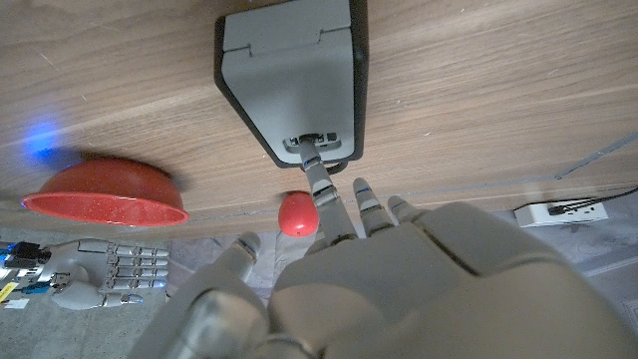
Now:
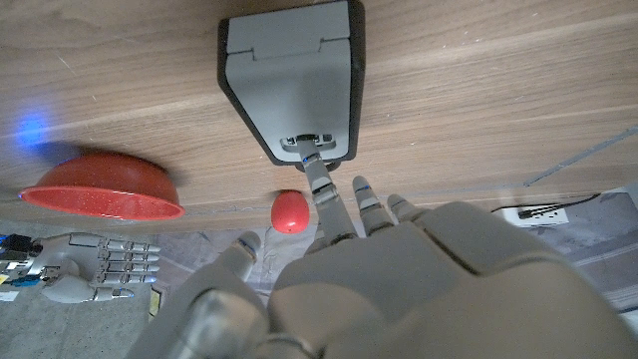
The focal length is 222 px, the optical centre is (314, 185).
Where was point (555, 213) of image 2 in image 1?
[592, 209]
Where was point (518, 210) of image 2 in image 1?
[548, 206]
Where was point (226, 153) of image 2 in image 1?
[227, 153]
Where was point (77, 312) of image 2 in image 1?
[95, 318]
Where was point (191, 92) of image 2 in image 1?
[182, 85]
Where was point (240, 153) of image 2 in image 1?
[242, 152]
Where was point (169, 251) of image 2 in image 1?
[183, 257]
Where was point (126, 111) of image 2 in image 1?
[118, 111]
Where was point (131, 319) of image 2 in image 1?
[147, 325]
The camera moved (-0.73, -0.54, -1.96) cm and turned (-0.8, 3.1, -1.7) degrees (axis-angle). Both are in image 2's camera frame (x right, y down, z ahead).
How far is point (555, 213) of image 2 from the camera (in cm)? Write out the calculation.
Match in image 1: (592, 209)
Lens distortion: small
Corrected for the turn = (592, 209) rotated by (0.8, -3.1, 1.7) degrees = (562, 212)
Parallax in x = 562 - 555 = 7 px, too small to triangulate
Depth ≈ 57.6 cm
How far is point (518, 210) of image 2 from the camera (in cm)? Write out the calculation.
Match in image 1: (548, 206)
Lens distortion: small
Corrected for the turn = (548, 206) rotated by (0.8, -3.1, 1.7) degrees = (523, 208)
Parallax in x = 523 - 518 = 5 px, too small to triangulate
Depth ≈ 58.9 cm
